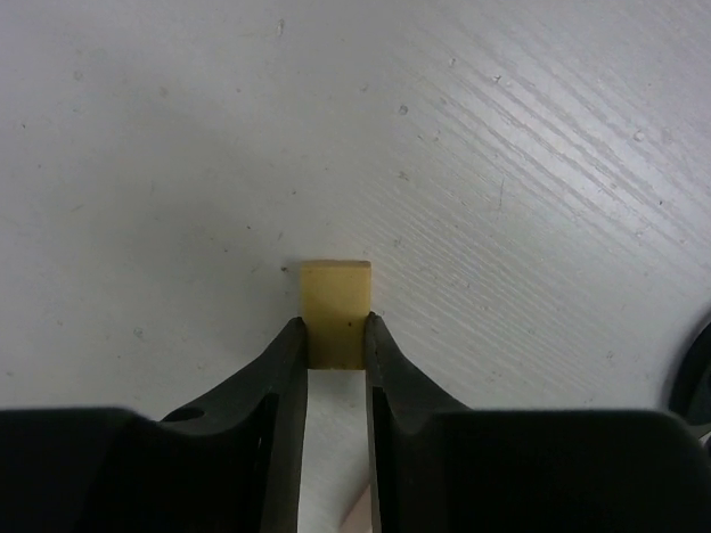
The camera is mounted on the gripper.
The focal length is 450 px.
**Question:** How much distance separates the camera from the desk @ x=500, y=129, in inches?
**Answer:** 5 inches.

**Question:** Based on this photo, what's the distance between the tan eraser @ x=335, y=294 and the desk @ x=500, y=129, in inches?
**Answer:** 3 inches.

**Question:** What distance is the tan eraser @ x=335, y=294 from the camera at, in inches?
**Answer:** 6 inches.

